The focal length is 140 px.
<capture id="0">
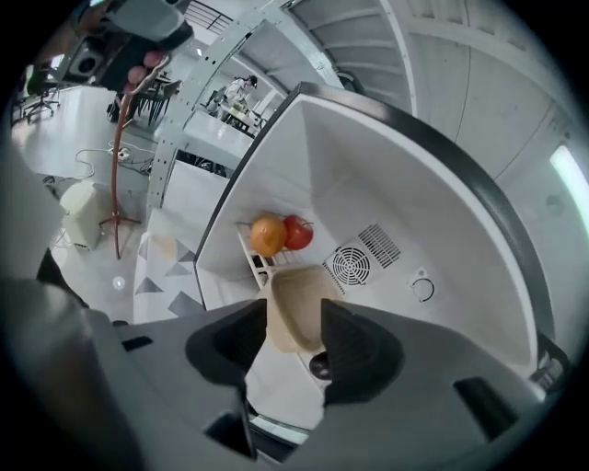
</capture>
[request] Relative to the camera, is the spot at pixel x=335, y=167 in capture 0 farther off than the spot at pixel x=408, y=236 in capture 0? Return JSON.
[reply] {"estimate": true}
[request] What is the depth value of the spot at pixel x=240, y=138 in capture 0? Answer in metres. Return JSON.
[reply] {"estimate_m": 0.646}
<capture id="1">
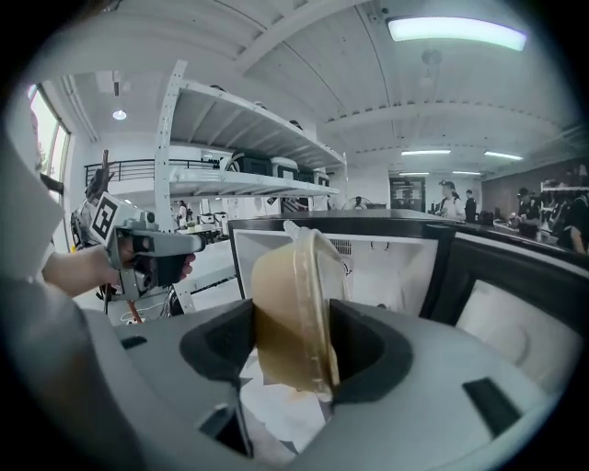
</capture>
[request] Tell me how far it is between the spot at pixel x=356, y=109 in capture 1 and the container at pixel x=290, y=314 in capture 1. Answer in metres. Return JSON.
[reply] {"estimate_m": 2.946}
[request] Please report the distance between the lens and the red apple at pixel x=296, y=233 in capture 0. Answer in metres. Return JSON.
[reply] {"estimate_m": 0.294}
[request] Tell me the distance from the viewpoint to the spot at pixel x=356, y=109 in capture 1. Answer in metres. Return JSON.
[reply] {"estimate_m": 1.780}
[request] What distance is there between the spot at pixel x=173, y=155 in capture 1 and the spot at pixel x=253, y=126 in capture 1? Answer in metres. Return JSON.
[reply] {"estimate_m": 5.531}
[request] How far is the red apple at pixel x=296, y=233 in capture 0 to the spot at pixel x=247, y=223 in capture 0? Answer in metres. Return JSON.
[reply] {"estimate_m": 0.107}
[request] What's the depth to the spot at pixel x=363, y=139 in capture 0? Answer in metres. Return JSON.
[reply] {"estimate_m": 0.114}
